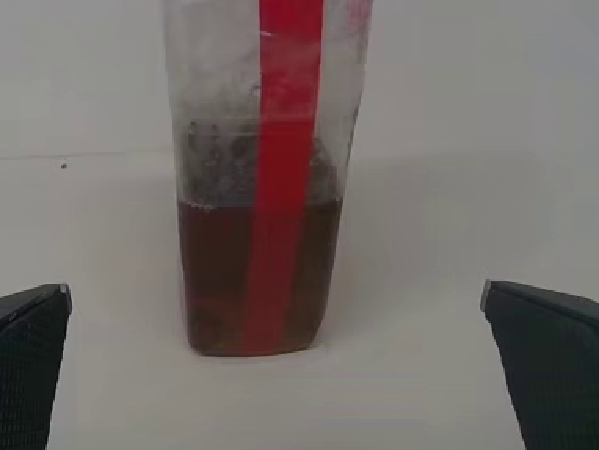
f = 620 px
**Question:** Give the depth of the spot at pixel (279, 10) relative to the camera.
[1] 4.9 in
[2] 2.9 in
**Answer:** 1

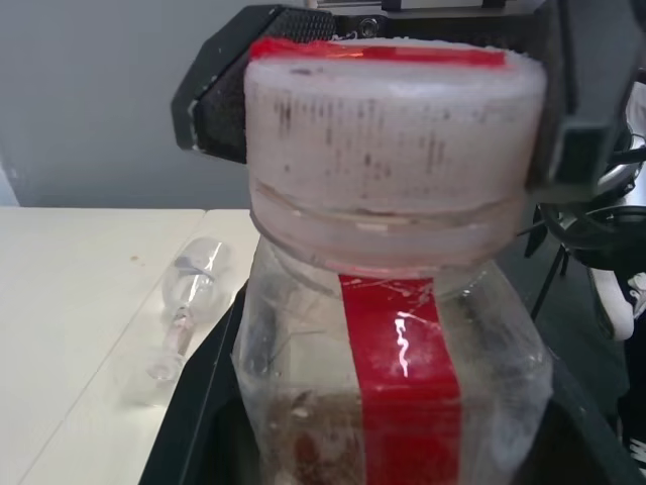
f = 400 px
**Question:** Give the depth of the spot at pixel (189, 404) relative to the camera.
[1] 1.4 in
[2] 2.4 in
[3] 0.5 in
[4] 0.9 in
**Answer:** 2

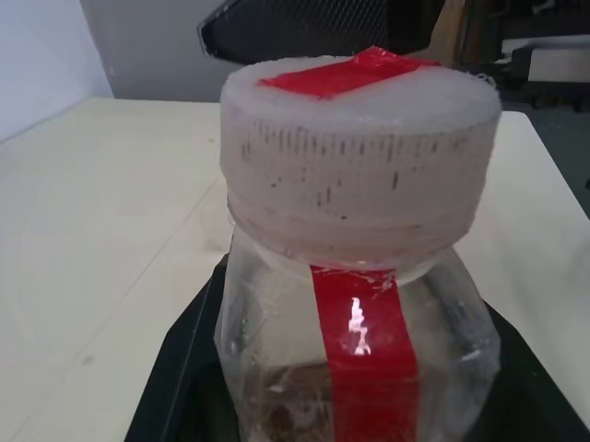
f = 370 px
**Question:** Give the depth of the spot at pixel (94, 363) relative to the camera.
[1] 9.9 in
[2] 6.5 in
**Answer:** 1

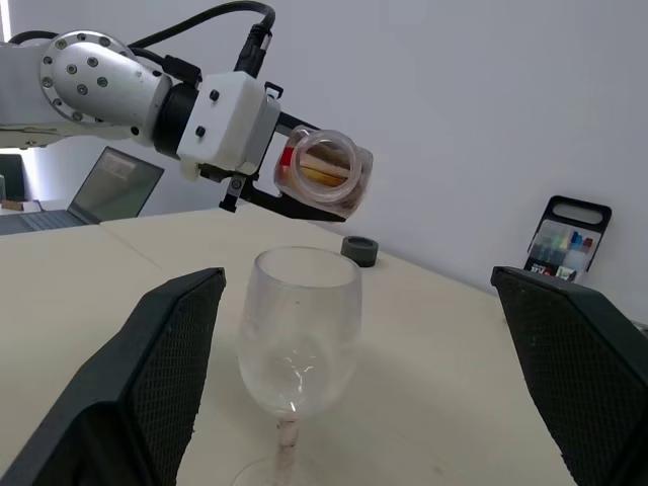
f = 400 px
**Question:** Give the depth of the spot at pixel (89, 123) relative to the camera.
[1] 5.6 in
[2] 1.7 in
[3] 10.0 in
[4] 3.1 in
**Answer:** 3

